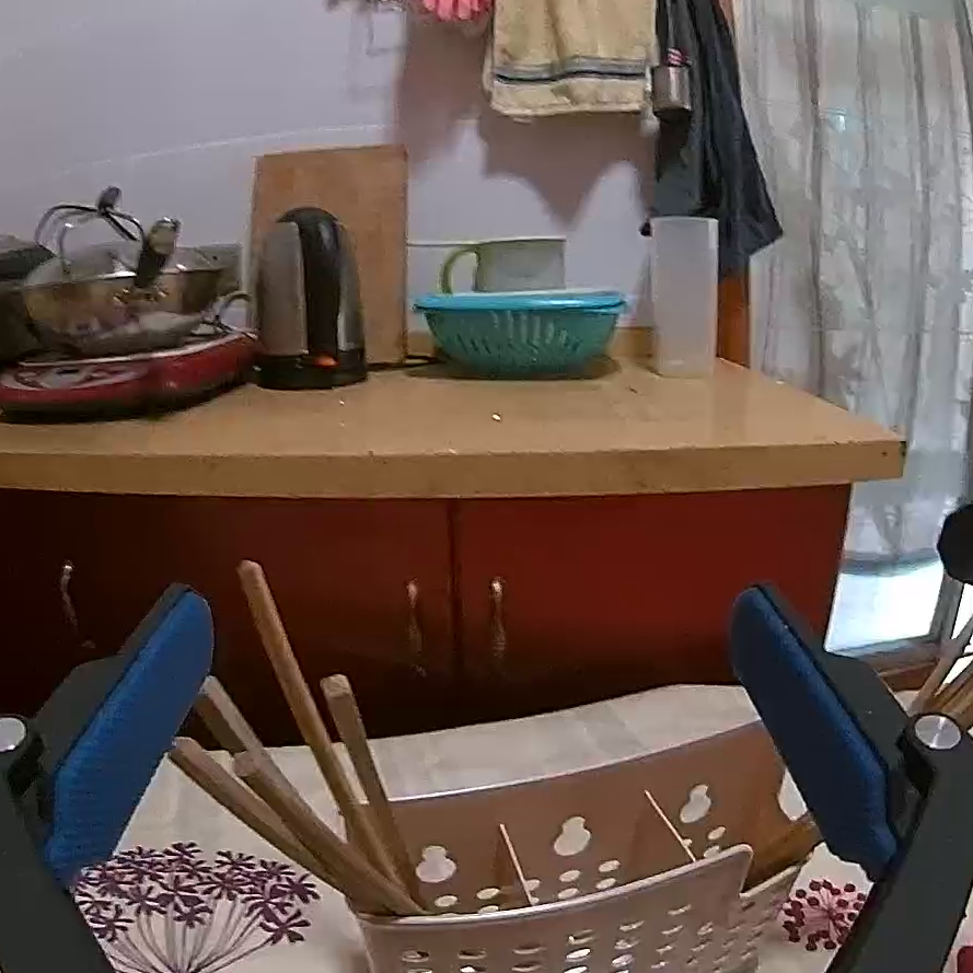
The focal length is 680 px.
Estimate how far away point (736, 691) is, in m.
0.506
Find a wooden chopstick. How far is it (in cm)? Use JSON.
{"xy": [276, 643], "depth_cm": 21.2}
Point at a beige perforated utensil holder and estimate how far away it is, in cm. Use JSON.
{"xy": [592, 905], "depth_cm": 16.7}
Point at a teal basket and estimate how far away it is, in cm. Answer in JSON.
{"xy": [495, 332], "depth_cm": 82.6}
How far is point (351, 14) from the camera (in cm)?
98.0
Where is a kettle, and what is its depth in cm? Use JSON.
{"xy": [307, 273], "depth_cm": 78.7}
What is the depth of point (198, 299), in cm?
80.4
